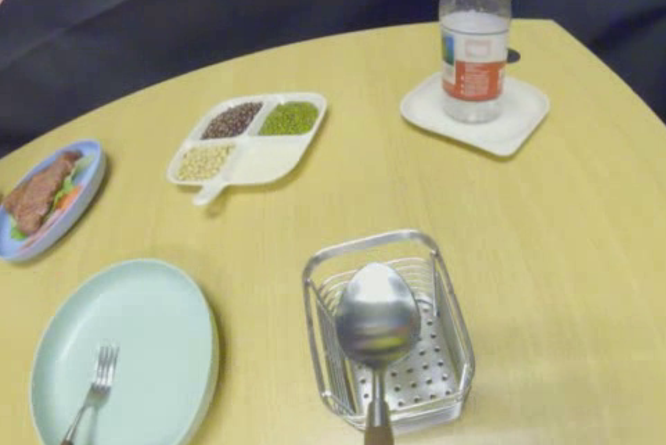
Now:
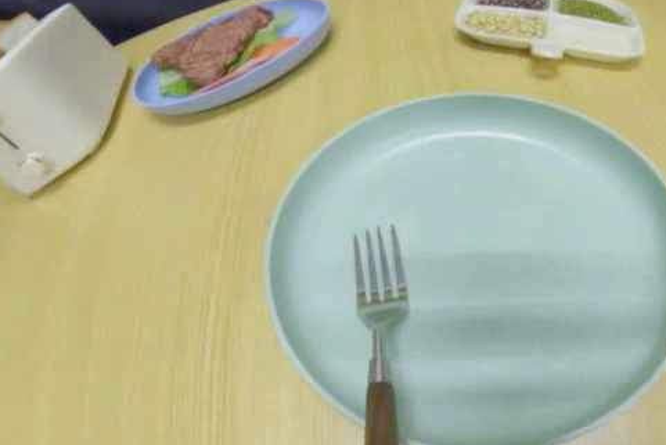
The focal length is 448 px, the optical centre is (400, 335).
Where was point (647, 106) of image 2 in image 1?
[276, 228]
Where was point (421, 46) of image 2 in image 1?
[152, 188]
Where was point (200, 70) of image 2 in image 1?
[26, 222]
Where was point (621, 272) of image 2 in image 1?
[186, 385]
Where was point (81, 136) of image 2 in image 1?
out of view
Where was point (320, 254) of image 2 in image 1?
[60, 376]
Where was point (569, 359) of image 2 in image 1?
[151, 440]
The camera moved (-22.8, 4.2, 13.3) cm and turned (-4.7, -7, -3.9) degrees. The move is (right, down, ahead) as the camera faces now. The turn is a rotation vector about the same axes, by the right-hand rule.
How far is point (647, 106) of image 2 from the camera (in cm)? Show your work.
Match in image 1: (276, 228)
Lens distortion: too large to triangulate
Depth by eye: about 23.7 cm
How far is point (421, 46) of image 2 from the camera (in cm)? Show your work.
Match in image 1: (152, 188)
Lens distortion: too large to triangulate
Depth by eye: about 29.7 cm
